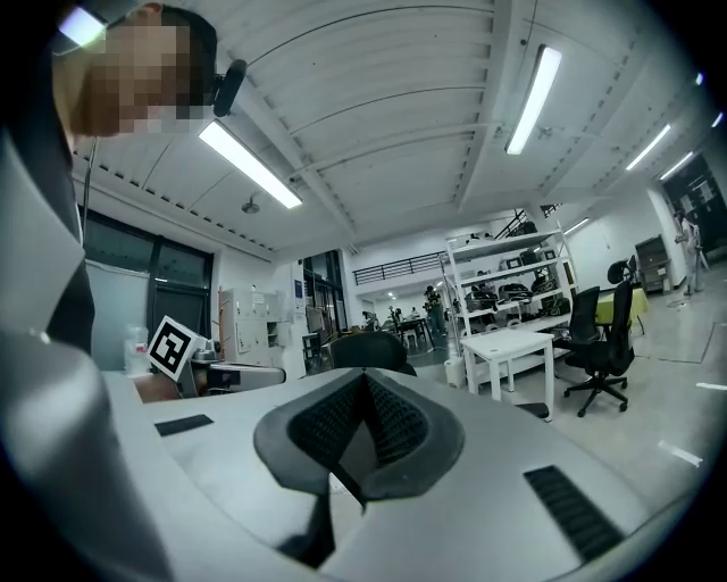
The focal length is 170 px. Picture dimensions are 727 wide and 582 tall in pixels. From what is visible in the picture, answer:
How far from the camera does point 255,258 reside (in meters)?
3.13

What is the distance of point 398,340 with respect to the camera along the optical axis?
0.66 meters

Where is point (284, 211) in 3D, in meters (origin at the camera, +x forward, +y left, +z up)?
(2.417, 1.249, 1.117)

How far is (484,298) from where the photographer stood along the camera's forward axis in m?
2.00

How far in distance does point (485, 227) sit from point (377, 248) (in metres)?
4.84

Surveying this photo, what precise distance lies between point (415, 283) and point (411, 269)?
40.7cm

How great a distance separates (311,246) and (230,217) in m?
1.59

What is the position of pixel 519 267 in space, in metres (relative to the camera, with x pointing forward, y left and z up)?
(1.845, -2.073, 0.217)

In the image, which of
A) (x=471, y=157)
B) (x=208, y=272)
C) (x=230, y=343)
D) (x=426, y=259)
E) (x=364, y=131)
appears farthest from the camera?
(x=426, y=259)

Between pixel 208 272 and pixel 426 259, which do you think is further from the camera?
pixel 426 259

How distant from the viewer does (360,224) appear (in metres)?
3.16

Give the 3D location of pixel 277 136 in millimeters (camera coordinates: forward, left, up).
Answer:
(1114, 750, 1263)

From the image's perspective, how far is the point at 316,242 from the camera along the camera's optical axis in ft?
10.99

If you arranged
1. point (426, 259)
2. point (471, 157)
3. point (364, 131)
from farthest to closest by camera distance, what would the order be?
1. point (426, 259)
2. point (471, 157)
3. point (364, 131)

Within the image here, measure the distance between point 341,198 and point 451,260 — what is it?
1789 mm

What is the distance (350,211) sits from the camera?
276.0 cm

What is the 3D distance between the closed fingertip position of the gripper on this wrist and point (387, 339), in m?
0.58

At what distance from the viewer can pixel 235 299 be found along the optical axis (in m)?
2.12

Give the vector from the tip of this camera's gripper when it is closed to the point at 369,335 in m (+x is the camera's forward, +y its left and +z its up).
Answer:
(0.534, -0.025, -0.146)

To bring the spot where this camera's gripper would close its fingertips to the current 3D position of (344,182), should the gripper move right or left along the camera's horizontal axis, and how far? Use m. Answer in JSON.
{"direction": "left", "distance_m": 0.264}

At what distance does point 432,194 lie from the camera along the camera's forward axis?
8.389ft

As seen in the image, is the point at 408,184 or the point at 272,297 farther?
the point at 272,297

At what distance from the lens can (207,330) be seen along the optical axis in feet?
7.17

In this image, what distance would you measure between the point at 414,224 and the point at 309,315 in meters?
3.24

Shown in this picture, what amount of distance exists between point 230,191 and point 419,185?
8.699 feet

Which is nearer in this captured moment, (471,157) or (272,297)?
(471,157)

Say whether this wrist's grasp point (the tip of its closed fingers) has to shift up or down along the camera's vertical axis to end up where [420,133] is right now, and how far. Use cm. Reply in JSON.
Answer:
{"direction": "up", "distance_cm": 168.5}
